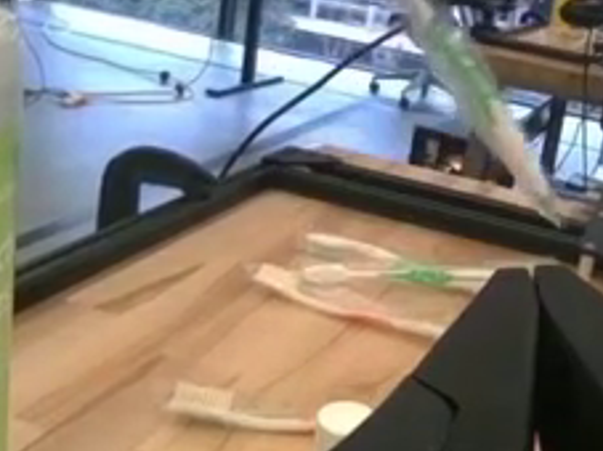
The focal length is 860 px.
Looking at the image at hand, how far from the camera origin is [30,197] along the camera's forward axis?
3.157m

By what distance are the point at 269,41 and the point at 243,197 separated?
421.5cm

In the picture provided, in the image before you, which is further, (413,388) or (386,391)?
(386,391)

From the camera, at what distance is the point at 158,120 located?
4.136m

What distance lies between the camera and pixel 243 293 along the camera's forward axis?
0.619 metres

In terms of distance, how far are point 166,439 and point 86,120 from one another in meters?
3.727

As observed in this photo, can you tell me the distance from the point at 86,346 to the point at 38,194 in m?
2.768

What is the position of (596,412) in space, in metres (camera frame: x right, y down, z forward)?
(0.026, 0.016, 0.073)

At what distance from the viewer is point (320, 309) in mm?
606

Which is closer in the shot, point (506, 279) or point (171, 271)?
point (506, 279)

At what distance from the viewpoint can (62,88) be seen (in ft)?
14.681

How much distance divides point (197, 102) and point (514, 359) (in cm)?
452.6

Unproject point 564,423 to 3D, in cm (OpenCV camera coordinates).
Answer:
(2.6, 2.0, 8.4)

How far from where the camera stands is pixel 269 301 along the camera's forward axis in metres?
0.614

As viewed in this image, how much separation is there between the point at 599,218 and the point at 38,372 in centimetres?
49.1

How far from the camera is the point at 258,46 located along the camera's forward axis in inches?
193.01

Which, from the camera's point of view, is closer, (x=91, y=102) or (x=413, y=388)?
(x=413, y=388)

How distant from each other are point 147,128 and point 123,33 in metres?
1.560

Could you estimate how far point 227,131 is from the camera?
413.4 centimetres

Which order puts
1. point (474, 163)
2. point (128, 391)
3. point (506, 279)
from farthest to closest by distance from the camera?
point (474, 163)
point (128, 391)
point (506, 279)

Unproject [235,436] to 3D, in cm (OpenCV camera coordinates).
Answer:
(-3.1, 10.7, 46.3)

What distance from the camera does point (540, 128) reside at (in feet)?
9.642

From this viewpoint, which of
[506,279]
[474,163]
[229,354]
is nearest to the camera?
[506,279]
